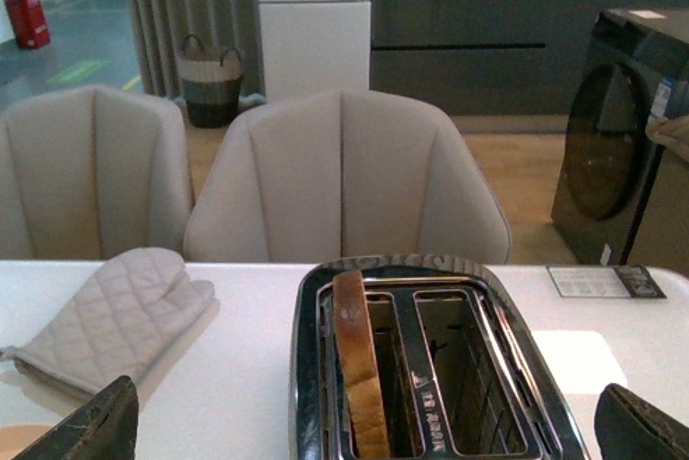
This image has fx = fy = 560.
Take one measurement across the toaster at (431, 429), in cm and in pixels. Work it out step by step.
True size ~ 15.2 cm
Edge pixels: (289, 429), (577, 429)
Apparent size = 577 - 289 = 288 px
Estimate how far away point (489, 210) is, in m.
0.836
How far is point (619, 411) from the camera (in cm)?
9.3
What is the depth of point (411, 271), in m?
0.410
